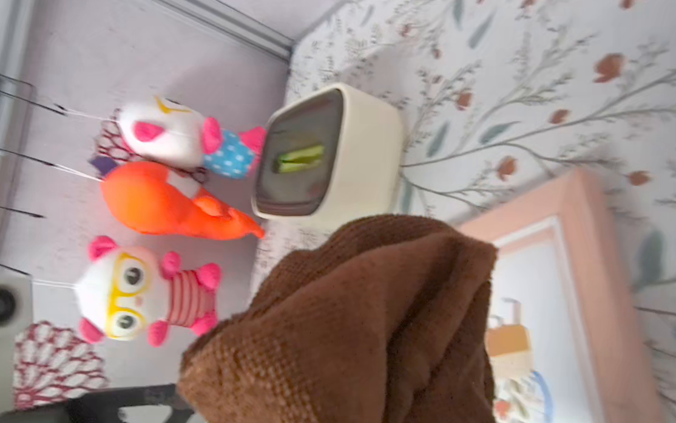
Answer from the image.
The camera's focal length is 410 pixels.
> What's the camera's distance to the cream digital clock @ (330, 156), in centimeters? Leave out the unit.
34.7
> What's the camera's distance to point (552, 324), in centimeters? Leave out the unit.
23.0
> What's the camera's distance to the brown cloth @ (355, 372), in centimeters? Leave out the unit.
7.6
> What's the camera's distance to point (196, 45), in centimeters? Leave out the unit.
69.4
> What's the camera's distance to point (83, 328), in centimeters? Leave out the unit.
57.9
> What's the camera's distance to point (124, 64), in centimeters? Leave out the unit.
63.6
